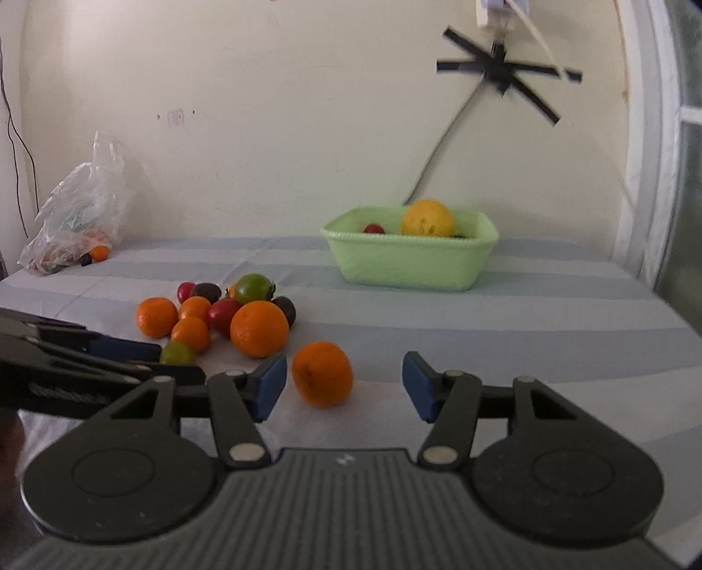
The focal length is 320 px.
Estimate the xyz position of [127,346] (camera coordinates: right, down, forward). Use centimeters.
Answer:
(-14.5, 4.6, 18.3)

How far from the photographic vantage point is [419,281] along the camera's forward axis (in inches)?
11.86

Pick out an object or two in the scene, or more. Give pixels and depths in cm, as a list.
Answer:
- green basin [412, 259]: 28.8 cm
- lone orange [322, 374]: 17.0 cm
- yellow fruit [428, 218]: 36.4 cm
- plastic bag [79, 206]: 44.4 cm

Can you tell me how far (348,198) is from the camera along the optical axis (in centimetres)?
47.4

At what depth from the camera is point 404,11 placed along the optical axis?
331mm

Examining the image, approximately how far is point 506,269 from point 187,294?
0.335 meters

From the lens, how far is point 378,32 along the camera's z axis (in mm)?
353

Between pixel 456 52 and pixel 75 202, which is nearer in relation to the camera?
pixel 456 52

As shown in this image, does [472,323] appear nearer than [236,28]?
Yes

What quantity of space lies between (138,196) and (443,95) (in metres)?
0.551

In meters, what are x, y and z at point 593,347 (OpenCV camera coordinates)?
(0.202, 0.055, 0.198)

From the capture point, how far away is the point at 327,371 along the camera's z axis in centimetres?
17.1

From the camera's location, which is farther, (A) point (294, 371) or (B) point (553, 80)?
(B) point (553, 80)

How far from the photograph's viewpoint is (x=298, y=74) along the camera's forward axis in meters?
0.398

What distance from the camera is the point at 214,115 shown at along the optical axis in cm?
43.9

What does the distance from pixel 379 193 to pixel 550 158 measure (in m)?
0.275

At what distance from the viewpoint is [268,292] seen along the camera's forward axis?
0.818 feet

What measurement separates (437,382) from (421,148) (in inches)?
15.90
